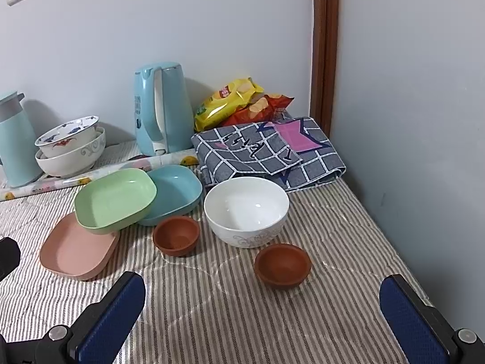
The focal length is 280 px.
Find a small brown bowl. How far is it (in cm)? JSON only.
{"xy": [176, 234], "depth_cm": 40.3}
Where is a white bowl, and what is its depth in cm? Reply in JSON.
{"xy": [246, 210], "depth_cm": 43.6}
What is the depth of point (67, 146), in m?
0.49
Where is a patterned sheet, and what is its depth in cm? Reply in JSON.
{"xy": [223, 356], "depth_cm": 27.2}
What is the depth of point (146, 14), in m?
0.53
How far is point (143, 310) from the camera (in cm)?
30.9
